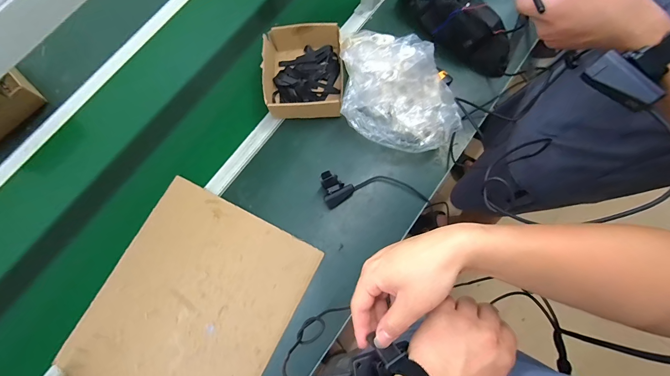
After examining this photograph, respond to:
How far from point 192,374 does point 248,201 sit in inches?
14.55

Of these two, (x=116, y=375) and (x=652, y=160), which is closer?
(x=652, y=160)

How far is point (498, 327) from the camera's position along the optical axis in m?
0.316

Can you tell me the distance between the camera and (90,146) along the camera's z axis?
1.103 metres

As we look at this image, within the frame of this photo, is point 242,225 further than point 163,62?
No

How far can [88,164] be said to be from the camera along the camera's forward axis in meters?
1.132

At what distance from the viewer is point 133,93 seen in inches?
45.12

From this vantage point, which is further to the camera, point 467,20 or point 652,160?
point 467,20

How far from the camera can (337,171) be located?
2.390ft

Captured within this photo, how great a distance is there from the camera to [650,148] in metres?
0.435

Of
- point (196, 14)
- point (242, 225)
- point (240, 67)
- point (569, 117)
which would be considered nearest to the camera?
point (569, 117)

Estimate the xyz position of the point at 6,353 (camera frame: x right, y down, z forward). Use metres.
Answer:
(-1.111, 0.561, 1.040)

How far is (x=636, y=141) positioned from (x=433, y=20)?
0.533 metres

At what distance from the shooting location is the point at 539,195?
2.156ft

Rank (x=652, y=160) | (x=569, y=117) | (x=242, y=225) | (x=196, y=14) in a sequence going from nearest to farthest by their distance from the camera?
1. (x=652, y=160)
2. (x=569, y=117)
3. (x=242, y=225)
4. (x=196, y=14)

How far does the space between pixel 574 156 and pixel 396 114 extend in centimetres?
34.1

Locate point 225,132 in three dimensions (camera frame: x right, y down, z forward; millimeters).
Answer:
(-296, -151, 830)

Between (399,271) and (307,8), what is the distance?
45.41 inches

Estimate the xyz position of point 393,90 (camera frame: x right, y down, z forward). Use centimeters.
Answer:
(13.9, -23.1, 73.0)

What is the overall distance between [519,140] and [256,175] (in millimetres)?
570

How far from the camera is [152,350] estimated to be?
25.22 inches

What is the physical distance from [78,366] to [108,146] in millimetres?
803

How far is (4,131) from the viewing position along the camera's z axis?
782mm
